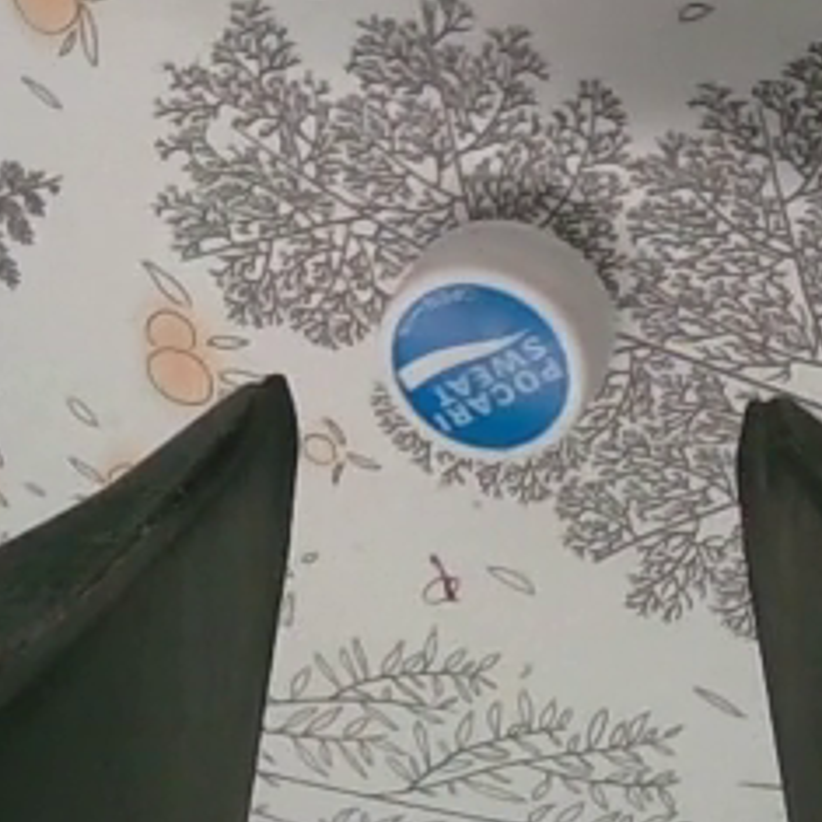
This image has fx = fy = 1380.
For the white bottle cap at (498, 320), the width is 2.9cm.
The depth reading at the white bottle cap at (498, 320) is 17.7cm.
